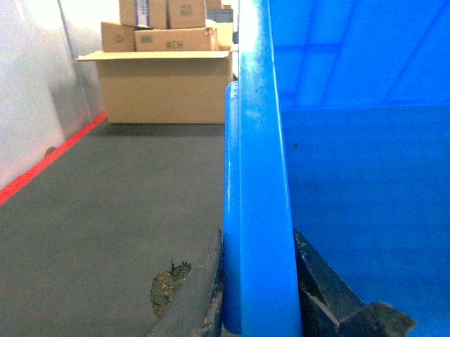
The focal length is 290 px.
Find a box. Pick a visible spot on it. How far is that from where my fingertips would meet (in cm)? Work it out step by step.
Where the fingertips would meet: pixel (257, 240), depth ≈ 10.0 cm
Box: pixel (139, 13), depth ≈ 95.6 cm
Ahead = object depth − fingertip depth = 95.6 − 10.0 = 85.6 cm
Right of the fingertips ≈ -32.1 cm
Down from the fingertips ≈ -57.1 cm
Total distance = √(ahead² + right² + down²) = √(85.6² + (-32.1)² + (-57.1)²) = 107.8 cm
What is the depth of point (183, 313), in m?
0.066
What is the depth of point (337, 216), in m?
0.248
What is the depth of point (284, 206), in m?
0.080
